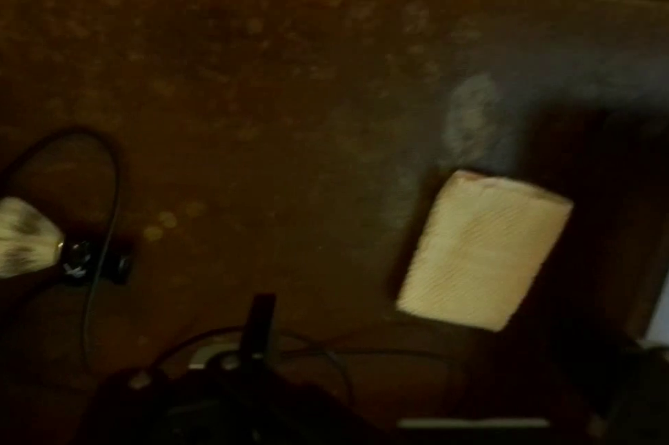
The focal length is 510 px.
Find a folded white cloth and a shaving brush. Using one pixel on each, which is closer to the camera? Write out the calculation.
Folded white cloth: at (484, 254), depth ≈ 45.8 cm
Shaving brush: at (18, 240), depth ≈ 36.8 cm
Depths: 36.8 < 45.8
Closer: shaving brush
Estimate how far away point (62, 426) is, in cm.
46.6
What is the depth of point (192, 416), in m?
0.111
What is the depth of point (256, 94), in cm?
38.9
